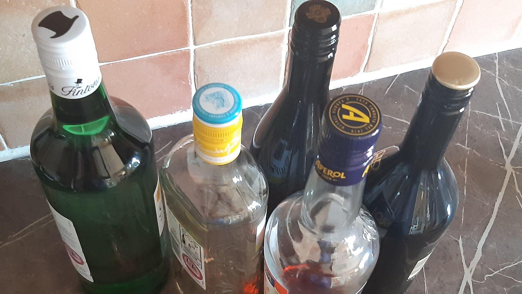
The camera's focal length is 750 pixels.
Can I get the width of the blue foil cap seal seen at (x=347, y=139)? -> About 0.029 metres
What's the distance from my viewpoint to the blue foil cap seal seen at (x=347, y=139)? -> About 0.389 metres
The green bottle shoulder — real length? -> About 0.079 metres
Estimate the physical length of the blue foil cap seal seen at (x=347, y=139) from the picture. -> About 0.049 metres
The bottle label seen at (x=72, y=243) is how far from the green bottle neck seen at (x=83, y=113)? -> About 0.109 metres
